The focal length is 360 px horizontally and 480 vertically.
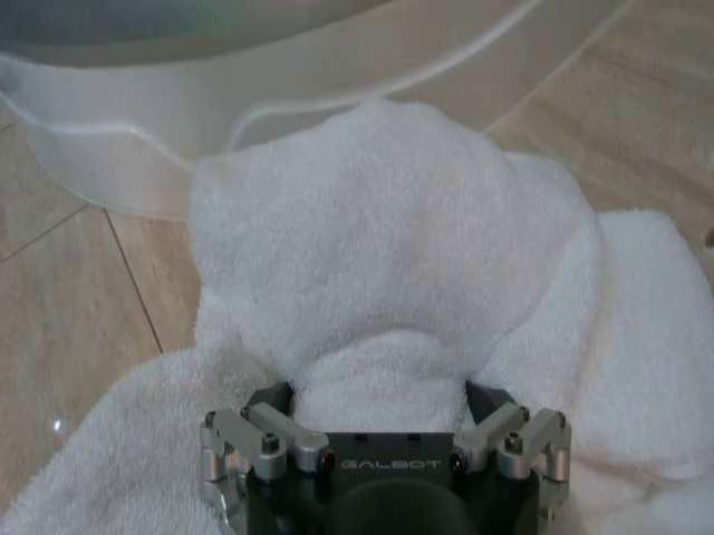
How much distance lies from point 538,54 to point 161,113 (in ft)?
1.494

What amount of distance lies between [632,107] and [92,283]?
2.284 feet

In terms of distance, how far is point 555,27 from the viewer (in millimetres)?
466

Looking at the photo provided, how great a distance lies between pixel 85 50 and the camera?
0.353m

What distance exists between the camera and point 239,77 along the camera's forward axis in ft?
1.163

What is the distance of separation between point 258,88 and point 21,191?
1.584 ft

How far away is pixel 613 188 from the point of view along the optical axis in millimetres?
389

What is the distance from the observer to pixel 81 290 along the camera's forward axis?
0.451m

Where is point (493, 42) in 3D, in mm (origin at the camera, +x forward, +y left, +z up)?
(414, -152, 199)

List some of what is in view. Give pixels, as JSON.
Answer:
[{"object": "towel", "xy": [369, 245]}]

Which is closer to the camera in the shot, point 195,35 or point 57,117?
point 195,35

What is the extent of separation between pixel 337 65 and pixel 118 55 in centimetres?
21.3

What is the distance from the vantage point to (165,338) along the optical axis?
395 mm

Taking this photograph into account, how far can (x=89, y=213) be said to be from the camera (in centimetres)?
51.2

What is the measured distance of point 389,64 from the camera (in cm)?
37.3

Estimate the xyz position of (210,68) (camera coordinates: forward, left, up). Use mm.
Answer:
(349, 149, 149)

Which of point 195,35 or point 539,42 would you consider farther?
point 539,42

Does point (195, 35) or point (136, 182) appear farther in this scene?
point (136, 182)
